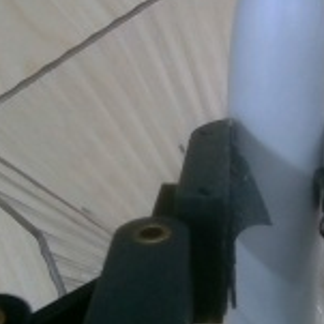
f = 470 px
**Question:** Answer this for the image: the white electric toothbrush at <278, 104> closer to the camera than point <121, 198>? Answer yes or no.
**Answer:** Yes.

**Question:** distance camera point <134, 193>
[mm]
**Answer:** 209 mm.

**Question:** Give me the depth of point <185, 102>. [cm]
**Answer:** It's 22.1 cm away.

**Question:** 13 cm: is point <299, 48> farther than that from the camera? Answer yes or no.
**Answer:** No.

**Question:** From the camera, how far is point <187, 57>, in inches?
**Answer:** It's 9.1 in away.

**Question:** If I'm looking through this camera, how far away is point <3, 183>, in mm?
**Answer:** Roughly 225 mm from the viewpoint.

